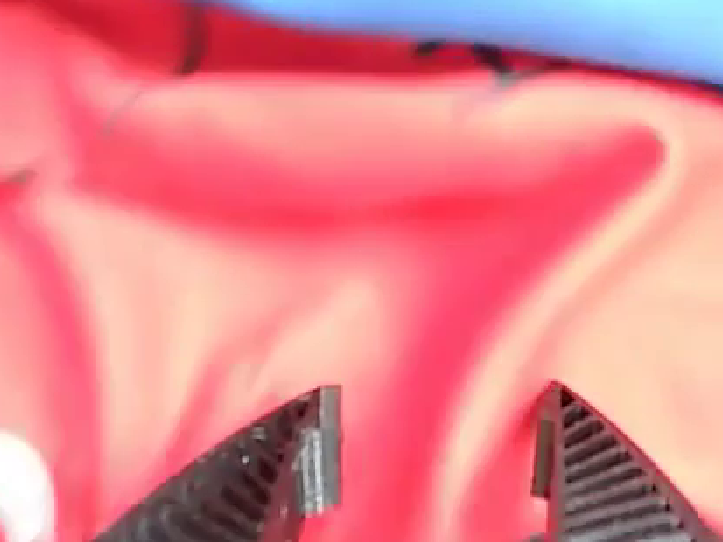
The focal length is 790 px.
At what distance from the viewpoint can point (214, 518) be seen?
0.094 meters

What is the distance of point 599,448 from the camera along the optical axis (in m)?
0.105

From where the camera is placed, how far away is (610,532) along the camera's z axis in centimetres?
8.9

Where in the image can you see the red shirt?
[382, 228]

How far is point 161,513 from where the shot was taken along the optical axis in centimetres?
9.4

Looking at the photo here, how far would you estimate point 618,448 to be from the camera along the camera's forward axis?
10.3 centimetres

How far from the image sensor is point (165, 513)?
0.094m
